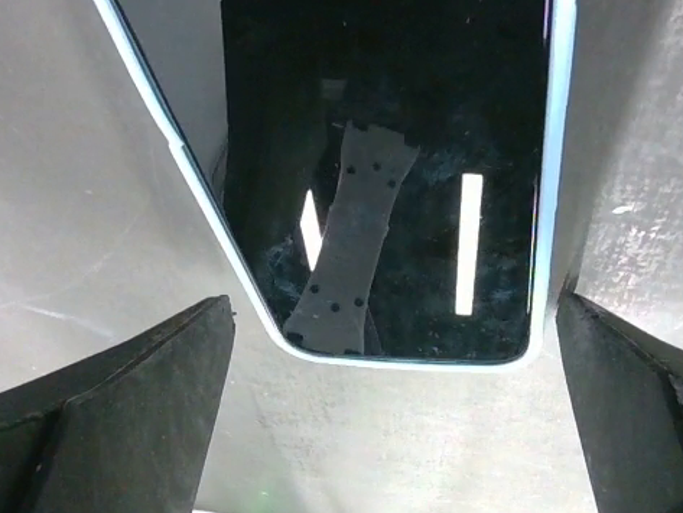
**So how far away from us is the spot at pixel x=425, y=359 in this picture? (in mm) A rough figure will do. Leave out the unit.**
169

**Estimate the camera's range to the spot at pixel x=98, y=370. (in mm) A rough figure will do. Leave out the unit.**
99

**Tell me the distance between the camera and the spot at pixel x=52, y=311. (in mm) A rough figure will do. Leave out the unit.**
203

**Identify the one closer to the camera: the spot at pixel x=266, y=46 or the spot at pixel x=159, y=151.**
spot at pixel x=266, y=46

